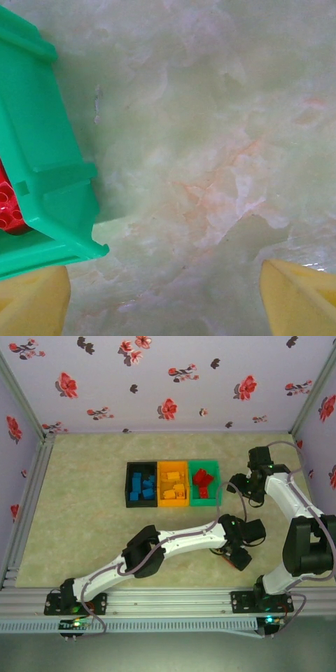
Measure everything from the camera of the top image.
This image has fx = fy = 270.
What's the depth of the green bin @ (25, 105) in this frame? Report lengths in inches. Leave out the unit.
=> 5.8
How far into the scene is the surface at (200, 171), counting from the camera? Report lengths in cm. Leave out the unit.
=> 18.8
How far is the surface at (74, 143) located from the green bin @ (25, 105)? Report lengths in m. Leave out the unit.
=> 0.055
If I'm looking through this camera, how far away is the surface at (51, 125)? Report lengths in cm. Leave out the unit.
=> 17.1
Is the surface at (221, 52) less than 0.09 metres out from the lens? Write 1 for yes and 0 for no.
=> 0
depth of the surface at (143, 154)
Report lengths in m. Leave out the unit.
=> 0.194
